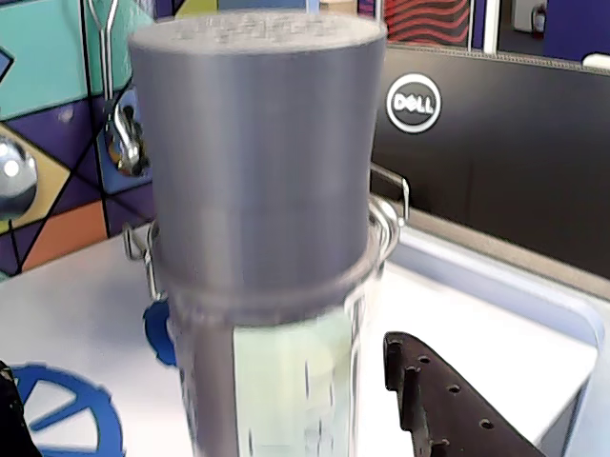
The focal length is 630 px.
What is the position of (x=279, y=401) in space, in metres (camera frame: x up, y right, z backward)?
(-0.032, -0.009, -0.115)

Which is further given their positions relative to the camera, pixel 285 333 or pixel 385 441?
pixel 385 441

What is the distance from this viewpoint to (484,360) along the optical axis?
23.0 cm

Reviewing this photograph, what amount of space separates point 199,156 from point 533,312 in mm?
192

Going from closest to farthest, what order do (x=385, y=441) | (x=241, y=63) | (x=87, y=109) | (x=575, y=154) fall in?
(x=241, y=63)
(x=385, y=441)
(x=87, y=109)
(x=575, y=154)

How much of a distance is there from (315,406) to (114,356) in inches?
5.57

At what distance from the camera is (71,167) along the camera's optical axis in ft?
0.969

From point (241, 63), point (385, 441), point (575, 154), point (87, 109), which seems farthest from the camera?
point (575, 154)

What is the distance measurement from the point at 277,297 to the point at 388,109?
544 millimetres

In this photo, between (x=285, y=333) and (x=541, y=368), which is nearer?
(x=285, y=333)

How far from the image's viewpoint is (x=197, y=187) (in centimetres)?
9.7

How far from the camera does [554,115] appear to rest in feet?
1.742

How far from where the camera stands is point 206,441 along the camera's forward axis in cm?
12.3

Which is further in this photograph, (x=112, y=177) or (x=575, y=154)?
(x=575, y=154)

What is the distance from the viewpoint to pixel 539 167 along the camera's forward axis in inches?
21.75

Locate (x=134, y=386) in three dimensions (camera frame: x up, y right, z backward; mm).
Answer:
(-57, -68, -218)

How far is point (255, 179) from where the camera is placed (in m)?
0.096

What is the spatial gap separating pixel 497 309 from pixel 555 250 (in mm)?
338

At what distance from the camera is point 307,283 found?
0.351 ft

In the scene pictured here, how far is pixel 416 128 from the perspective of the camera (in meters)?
0.618

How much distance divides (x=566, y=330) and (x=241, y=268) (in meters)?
0.181

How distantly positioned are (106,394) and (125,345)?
0.093 ft

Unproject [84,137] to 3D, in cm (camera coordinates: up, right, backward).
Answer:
(4.3, -11.7, -29.5)
